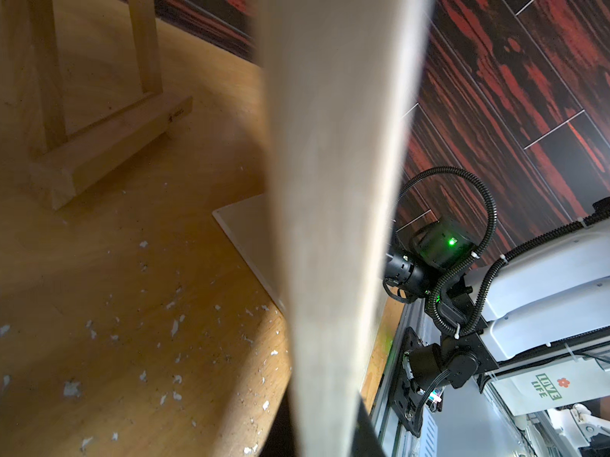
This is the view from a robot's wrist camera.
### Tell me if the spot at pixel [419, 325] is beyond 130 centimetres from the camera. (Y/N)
N

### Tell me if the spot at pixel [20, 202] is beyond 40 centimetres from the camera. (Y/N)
N

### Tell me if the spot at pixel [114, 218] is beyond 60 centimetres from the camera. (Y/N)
N

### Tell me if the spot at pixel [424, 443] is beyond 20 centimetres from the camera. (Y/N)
Y

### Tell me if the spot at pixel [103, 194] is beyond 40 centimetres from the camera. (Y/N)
N

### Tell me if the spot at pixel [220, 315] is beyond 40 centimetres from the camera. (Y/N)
N

